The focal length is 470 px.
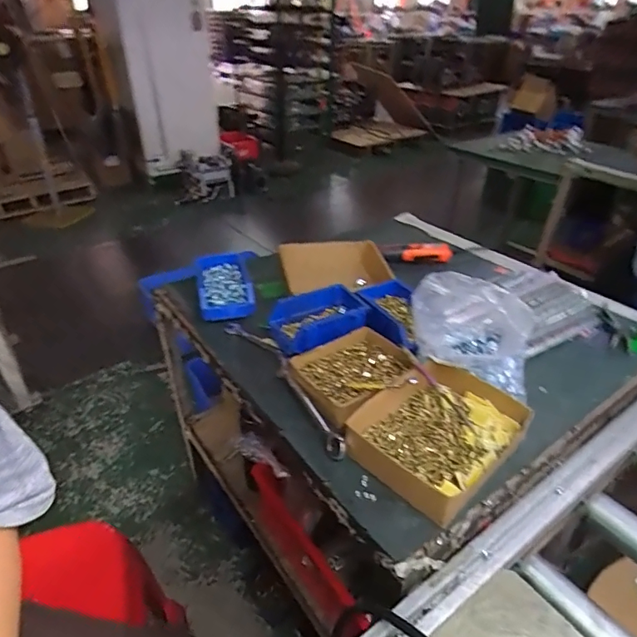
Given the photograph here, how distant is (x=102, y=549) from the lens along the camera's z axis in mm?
821

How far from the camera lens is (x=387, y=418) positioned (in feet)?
2.24

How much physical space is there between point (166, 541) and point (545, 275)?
1219mm

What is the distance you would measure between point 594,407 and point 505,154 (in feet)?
6.00

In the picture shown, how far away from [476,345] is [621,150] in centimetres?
212.1

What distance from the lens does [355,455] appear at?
63.2 centimetres

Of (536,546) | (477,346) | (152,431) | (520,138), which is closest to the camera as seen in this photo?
(536,546)

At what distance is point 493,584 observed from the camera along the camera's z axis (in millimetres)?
527

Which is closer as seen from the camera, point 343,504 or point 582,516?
point 343,504

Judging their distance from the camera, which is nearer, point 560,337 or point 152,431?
point 560,337

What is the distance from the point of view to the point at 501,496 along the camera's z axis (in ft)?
1.99

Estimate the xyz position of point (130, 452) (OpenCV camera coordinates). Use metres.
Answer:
(-0.652, 0.465, 1.631)

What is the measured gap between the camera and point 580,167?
1.91m

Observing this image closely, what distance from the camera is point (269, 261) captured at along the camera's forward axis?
1008 millimetres

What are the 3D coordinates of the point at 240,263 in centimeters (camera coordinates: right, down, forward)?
(-16.5, -11.7, 99.8)

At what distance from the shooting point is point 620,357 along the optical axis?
84.8 centimetres

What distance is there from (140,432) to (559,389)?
1445 mm

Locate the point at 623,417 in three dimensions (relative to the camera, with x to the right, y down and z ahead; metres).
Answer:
(0.482, 0.156, 0.746)

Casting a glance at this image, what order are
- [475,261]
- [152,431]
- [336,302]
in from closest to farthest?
[336,302] < [475,261] < [152,431]

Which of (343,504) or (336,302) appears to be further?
(336,302)

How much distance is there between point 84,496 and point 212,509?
0.41 meters

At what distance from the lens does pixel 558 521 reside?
2.035 ft

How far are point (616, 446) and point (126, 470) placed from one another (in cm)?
141.6
